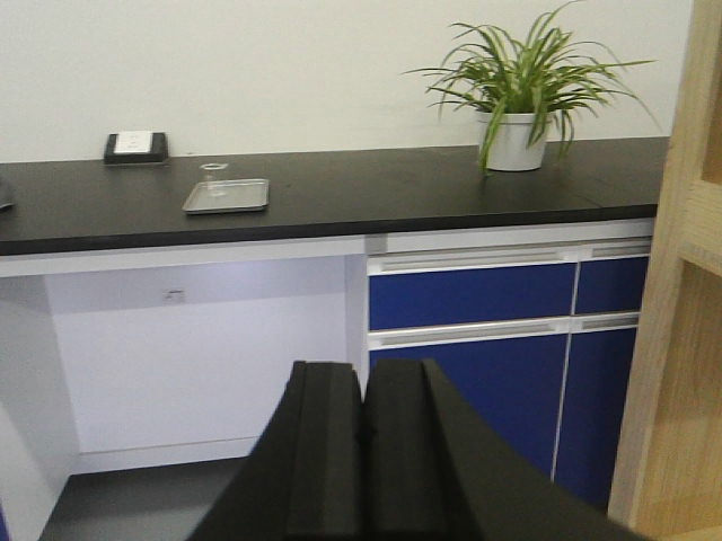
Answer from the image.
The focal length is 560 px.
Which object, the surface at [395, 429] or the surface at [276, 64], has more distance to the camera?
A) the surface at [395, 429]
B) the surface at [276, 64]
B) the surface at [276, 64]
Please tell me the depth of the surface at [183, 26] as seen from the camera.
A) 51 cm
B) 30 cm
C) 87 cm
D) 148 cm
D) 148 cm
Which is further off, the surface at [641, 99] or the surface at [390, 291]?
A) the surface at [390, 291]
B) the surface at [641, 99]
B) the surface at [641, 99]
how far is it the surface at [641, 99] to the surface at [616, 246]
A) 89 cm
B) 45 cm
A) 89 cm
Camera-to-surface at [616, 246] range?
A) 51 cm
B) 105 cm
B) 105 cm
